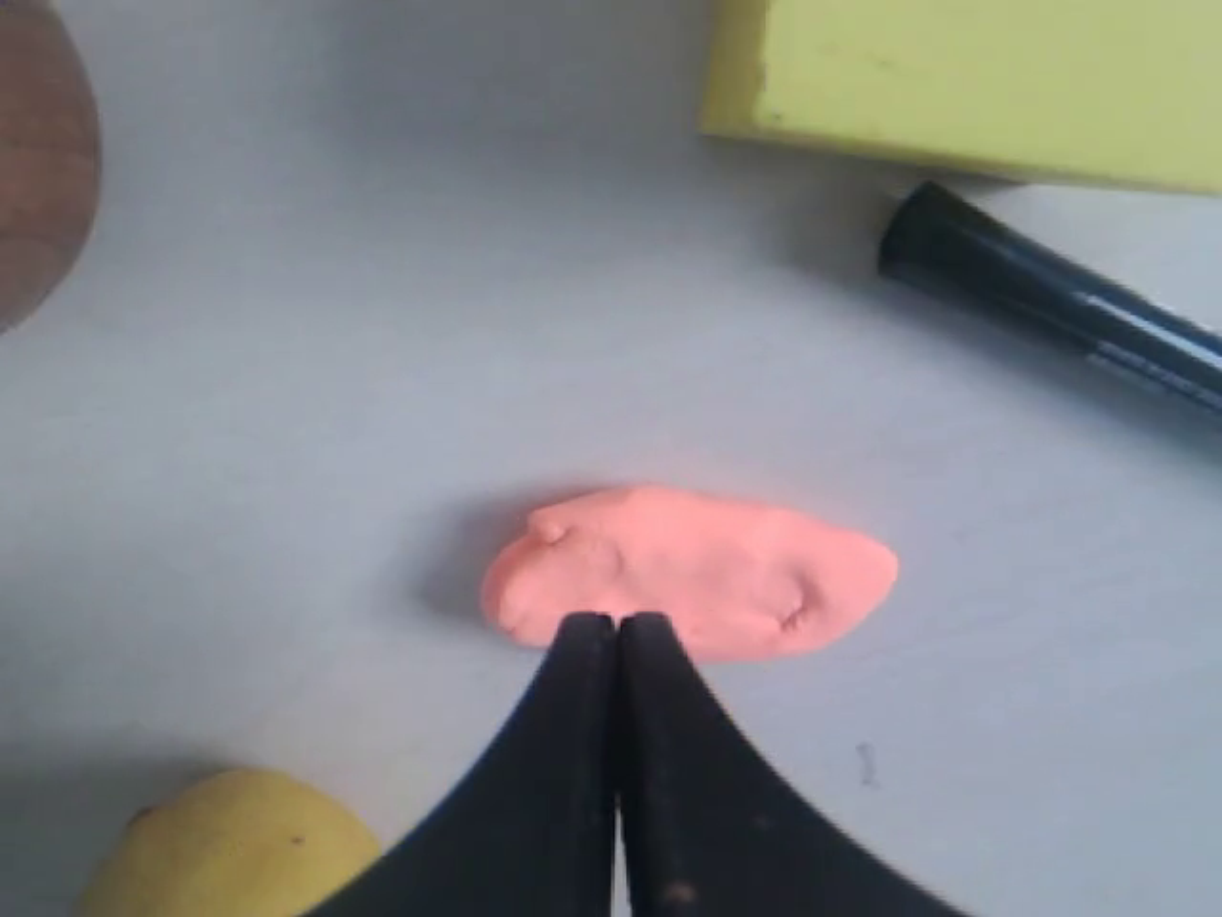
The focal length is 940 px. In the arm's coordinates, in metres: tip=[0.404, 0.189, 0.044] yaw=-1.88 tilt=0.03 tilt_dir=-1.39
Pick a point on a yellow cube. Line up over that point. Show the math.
Yellow cube: pixel (1075, 90)
Going straight down, the gripper lands at: (606, 519)
Offset right in the picture ≈ 0.049 m
Offset up in the picture ≈ 0.072 m
Picture right, in the arm's axes = (cos(yaw), sin(yaw)) = (cos(-1.88), sin(-1.88)) = (-0.304, -0.953)
Picture up, in the arm's axes = (-sin(yaw), cos(yaw)) = (0.953, -0.304)
Move = offset right · picture right + offset up · picture up = 0.049 · (-0.304, -0.953) + 0.072 · (0.953, -0.304) = (0.054, -0.069) m
Goal = tip + move = (0.404, 0.189) + (0.054, -0.069) = (0.458, 0.120) m
Length of the move = √(0.054² + (-0.069)²) = 0.088 m
Lined up before moving (within 0.02 m)? 0.088 ≥ 0.02, so no
